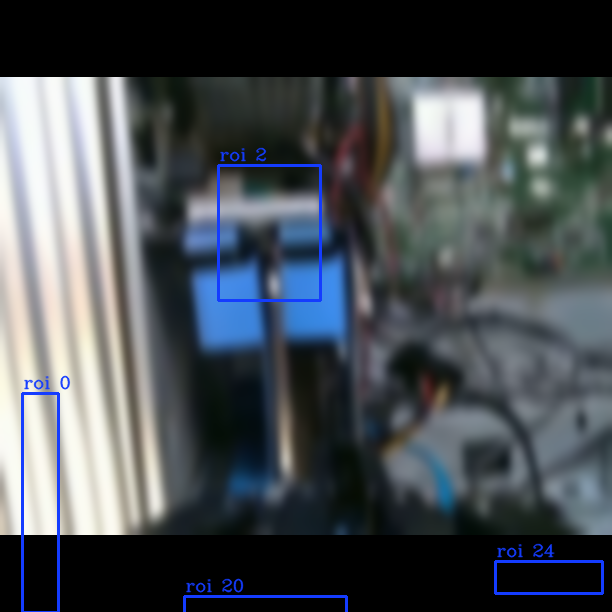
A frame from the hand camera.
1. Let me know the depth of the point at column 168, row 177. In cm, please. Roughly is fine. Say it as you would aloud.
Seventeen centimetres
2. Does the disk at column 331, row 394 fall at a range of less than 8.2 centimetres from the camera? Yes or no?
No
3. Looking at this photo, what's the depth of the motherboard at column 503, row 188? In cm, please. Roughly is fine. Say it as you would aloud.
Thirty centimetres
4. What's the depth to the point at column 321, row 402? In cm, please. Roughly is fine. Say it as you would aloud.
Seventeen centimetres
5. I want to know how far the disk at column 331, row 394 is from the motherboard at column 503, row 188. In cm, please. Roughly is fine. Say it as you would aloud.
Twenty-one centimetres
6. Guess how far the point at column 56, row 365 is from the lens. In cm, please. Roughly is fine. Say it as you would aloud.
Thirty-two centimetres
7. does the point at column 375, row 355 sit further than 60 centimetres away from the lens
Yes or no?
No
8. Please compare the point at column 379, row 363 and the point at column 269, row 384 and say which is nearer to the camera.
The point at column 269, row 384
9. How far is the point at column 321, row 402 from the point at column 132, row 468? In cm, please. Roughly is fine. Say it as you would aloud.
Twenty-one centimetres
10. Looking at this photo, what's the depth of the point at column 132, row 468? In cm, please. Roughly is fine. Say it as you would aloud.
Thirty-two centimetres
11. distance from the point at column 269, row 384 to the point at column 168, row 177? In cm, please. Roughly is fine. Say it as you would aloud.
Eight centimetres
